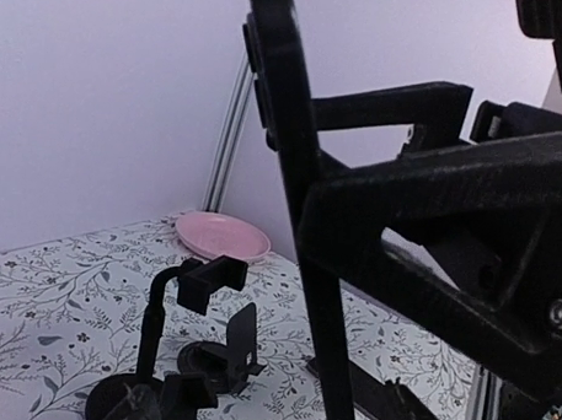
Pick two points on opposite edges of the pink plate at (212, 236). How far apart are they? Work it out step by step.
Real size ≈ 19.6 cm
Opposite edges: (177, 233), (269, 240)
Apparent size = √((269 - 177)² + (240 - 233)²) = 92 px
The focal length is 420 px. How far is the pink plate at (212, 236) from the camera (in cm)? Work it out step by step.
Depth = focal length · real size / apparent size = 420 · 19.6 / 92 = 89.5 cm
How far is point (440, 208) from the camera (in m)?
0.07
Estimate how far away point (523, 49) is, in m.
0.63
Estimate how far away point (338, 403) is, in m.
0.10
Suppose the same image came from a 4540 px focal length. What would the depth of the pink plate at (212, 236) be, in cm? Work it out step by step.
Depth = focal length · real size / apparent size = 4540 · 19.6 / 92 = 967.2 cm
